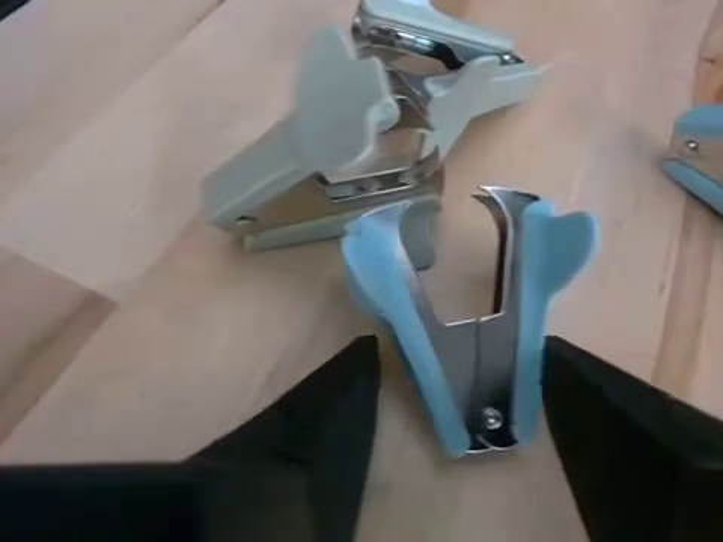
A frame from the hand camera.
Question: In the camera view, does sliding the small light-blue claw-shaped staple remover at pixel 473,325 toward the pale grey-green staple remover at pixel 357,143 mean moving it right or left?
1: right
2: left
Answer: 2

Question: In the camera image, which way should you move to go from the pale grey-green staple remover at pixel 357,143 toward the small light-blue claw-shaped staple remover at pixel 473,325, left or right?
1: left
2: right
Answer: 2

